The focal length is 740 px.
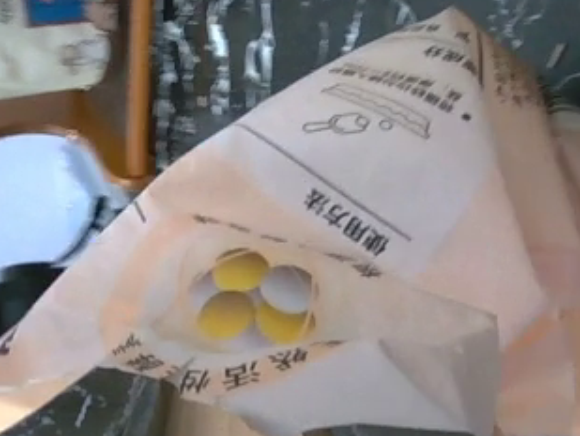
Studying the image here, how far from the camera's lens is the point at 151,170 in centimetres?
57.5

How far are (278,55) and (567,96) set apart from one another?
18.7 centimetres

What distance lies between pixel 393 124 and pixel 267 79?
10.25 inches

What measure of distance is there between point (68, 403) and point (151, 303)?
3.1 centimetres

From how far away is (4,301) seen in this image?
0.542 metres

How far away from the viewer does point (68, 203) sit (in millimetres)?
892

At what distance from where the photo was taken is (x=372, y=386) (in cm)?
9.7

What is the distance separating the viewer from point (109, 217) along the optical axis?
2.158 feet

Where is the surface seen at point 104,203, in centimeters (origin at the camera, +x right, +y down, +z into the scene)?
(-17.4, -1.3, 67.8)

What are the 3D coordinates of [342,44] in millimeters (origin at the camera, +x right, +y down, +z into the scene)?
(24, -79, 338)

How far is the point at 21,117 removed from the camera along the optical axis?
0.589 metres

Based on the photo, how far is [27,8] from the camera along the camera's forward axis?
1.657 ft

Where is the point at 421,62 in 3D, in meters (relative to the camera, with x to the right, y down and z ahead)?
(0.030, -0.036, 0.173)

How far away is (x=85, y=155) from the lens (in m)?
0.774

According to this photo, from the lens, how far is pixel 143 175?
57.2 cm
